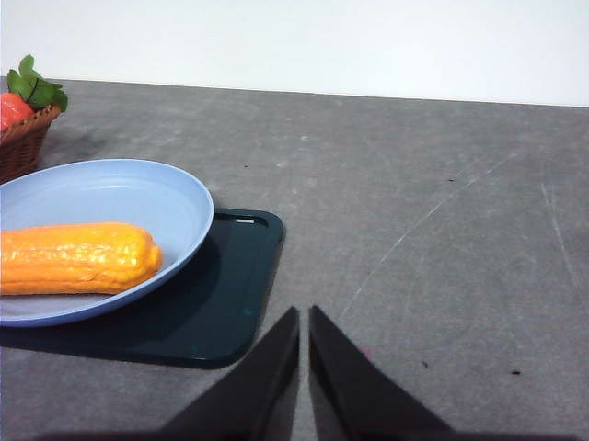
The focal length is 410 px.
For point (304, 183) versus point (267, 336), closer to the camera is point (267, 336).
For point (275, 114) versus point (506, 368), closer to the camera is point (506, 368).
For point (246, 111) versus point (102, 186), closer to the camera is point (102, 186).
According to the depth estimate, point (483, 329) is 27 cm from the camera.
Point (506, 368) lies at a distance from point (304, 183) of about 25 cm.
